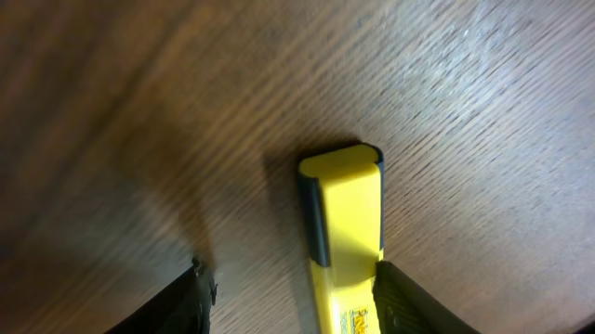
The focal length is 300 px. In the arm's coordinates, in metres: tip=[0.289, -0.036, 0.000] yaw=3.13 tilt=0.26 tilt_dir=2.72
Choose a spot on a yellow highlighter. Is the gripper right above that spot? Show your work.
Yellow highlighter: at (339, 174)
Going straight down, the gripper lands at: (287, 252)
Error right in the picture: about 0.011 m
Error up in the picture: about 0.038 m
Picture right, in the arm's axes = (cos(yaw), sin(yaw)) = (cos(3.13), sin(3.13)) = (-1.000, 0.012)
Picture up, in the arm's axes = (-sin(yaw), cos(yaw)) = (-0.012, -1.000)
Move = error right * picture right + error up * picture up = 0.011 * (-1.000, 0.012) + 0.038 * (-0.012, -1.000) = (-0.011, -0.038) m
Goal = tip + move = (0.289, -0.036) + (-0.011, -0.038) = (0.278, -0.074) m
Distance to move = sqrt((-0.011)^2 + (-0.038)^2) = 0.040 m
Lined up (within 0.02 m)? 0.040 >= 0.02, so no
